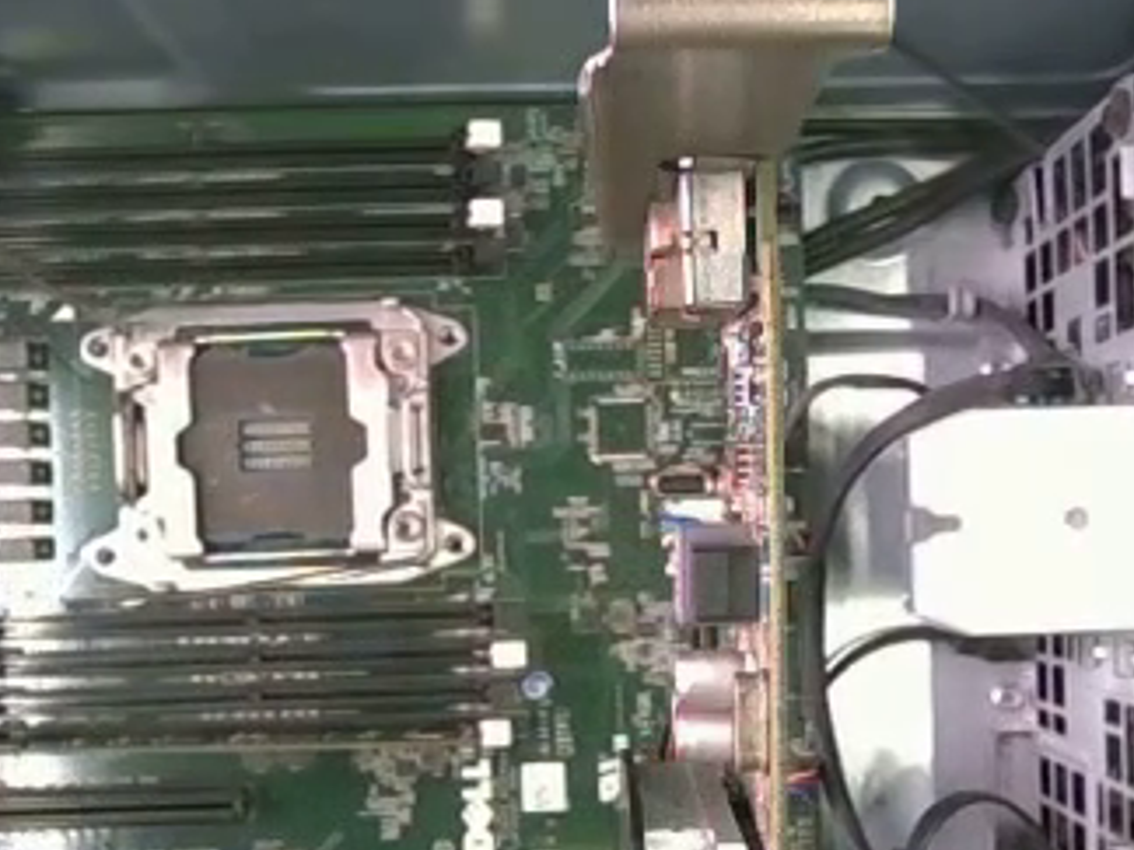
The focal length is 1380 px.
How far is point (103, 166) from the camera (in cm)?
36.7
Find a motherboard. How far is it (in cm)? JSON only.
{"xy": [236, 533], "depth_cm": 36.8}
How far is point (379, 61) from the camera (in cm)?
34.3
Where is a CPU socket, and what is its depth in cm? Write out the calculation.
Pixel: (274, 421)
Edges: (115, 453), (433, 437)
Size in the image = sqrt((433 - 115)^2 + (453 - 437)^2) = 318 px
Physical size: about 8.4 cm
Distance = focal length * physical size / size in the image = 1380 * 8.4 / 318 = 36.5 cm
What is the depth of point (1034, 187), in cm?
37.1
